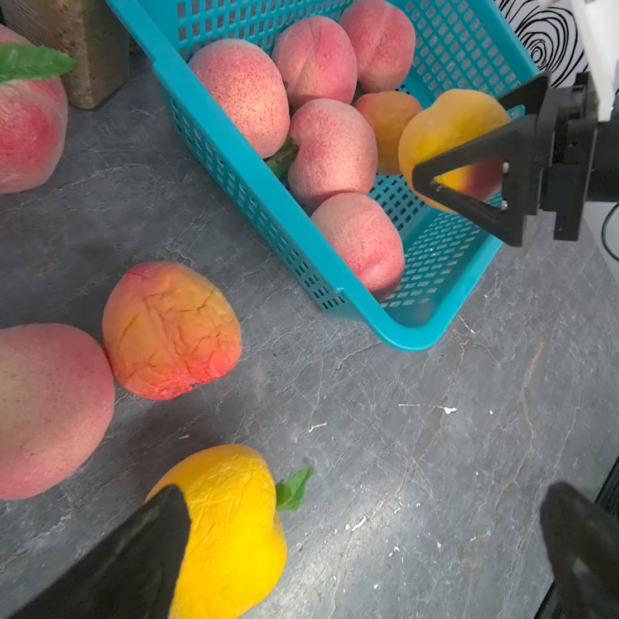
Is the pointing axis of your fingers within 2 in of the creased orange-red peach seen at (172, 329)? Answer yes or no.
No.
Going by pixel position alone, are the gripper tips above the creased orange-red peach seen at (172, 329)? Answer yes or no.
No.
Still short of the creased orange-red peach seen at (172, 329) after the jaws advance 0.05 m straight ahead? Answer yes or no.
Yes.
